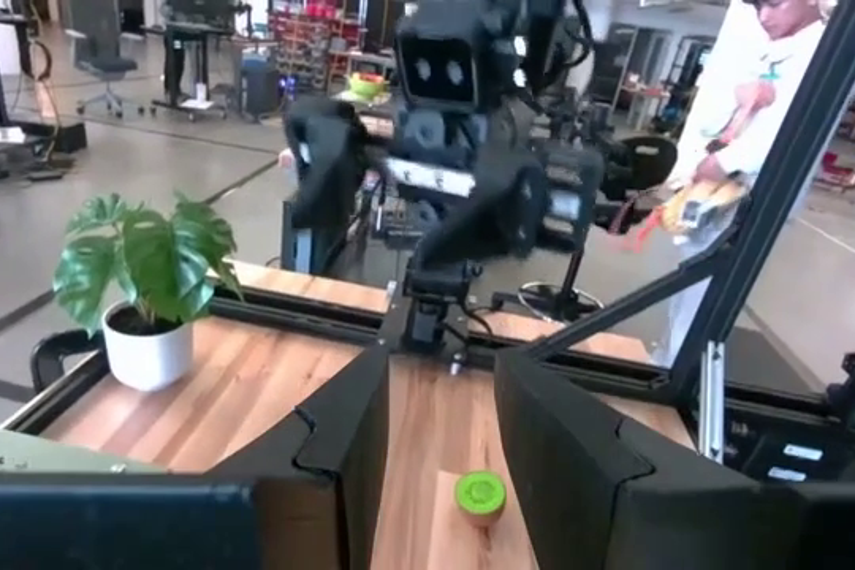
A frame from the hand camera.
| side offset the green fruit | right 6.9 cm |
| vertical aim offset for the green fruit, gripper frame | down 29.3 cm |
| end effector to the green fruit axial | 29.3 cm |
